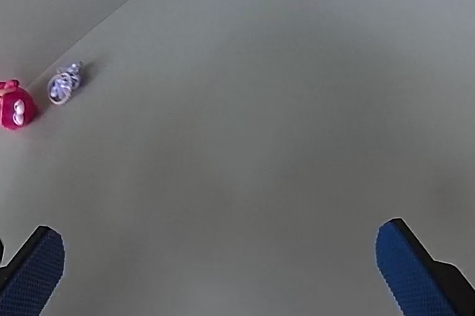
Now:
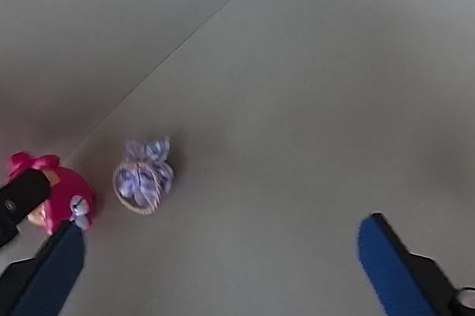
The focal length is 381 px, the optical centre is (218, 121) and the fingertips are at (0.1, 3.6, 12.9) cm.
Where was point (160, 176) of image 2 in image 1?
[72, 78]
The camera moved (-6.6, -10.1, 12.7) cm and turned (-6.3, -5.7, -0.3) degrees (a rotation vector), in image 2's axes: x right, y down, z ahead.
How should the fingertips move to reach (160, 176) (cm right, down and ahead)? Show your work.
Same point in image 1: (72, 78)
Lens distortion: small
Corrected for the turn = (72, 78) rotated by (6.3, 5.7, 0.3) degrees = (112, 36)
Shift in y = 36 - 176 = -140 px
Pixels from centre = 36 - 121 = -85 px
Depth = (focal length * move down - pixels from centre * move ahead) / shift = (381 * (-10.1) - (-85) * 12.7) / (-140) = (-3848.1 - (-1079.5)) / (-140) = -2768.6 / (-140) = 19.8 cm
Right of the camera = (x - centre x) * depth / focal length = (160 - 218) * 19.8 / 381 = -3.0 cm
Down from the camera = (y - centre y) * depth / focal length = (176 - 121) * 19.8 / 381 = 2.9 cm
From the fingertips = (right, down, depth) - fingertips = (-3.0, 2.9, 19.8) - (0.1, 3.6, 12.9) = (-3.1, -0.7, 6.9) cm
Between the fingers? no
